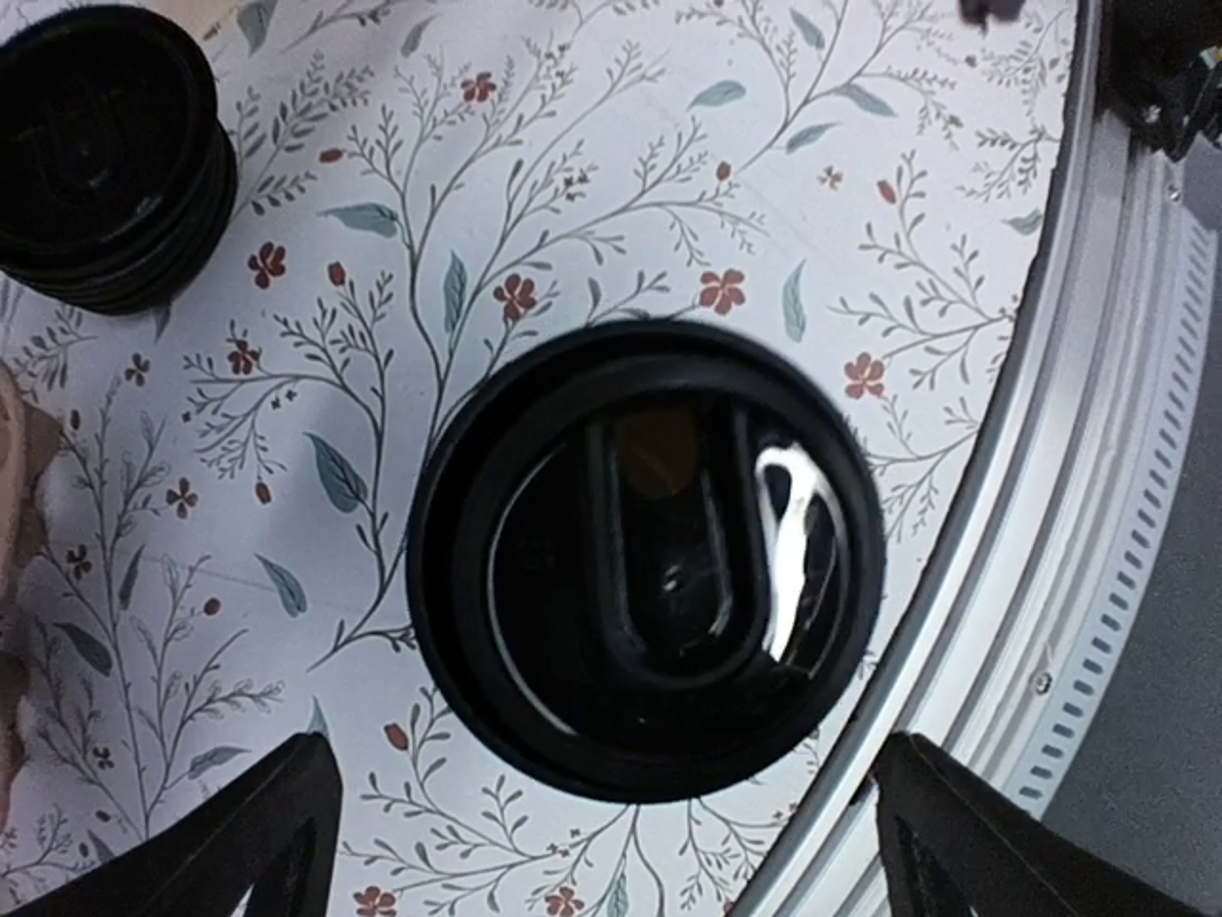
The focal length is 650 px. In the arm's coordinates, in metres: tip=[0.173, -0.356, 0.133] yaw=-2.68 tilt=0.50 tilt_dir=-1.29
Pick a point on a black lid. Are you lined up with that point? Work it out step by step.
Black lid: pixel (117, 153)
Where the gripper would land: (597, 732)
Offset right in the picture ≈ -0.146 m
Offset up in the picture ≈ 0.146 m
Picture right, in the arm's axes = (cos(yaw), sin(yaw)) = (cos(-2.68), sin(-2.68)) = (-0.895, -0.445)
Picture up, in the arm's axes = (-sin(yaw), cos(yaw)) = (0.445, -0.895)
Move = offset right × picture right + offset up × picture up = -0.146 × (-0.895, -0.445) + 0.146 × (0.445, -0.895) = (0.196, -0.066) m
Target = tip + move = (0.173, -0.356) + (0.196, -0.066) = (0.369, -0.422) m
Distance to move = √(0.196² + (-0.066)²) = 0.207 m
Lined up (within 0.02 m)? 0.207 ≥ 0.02, so no
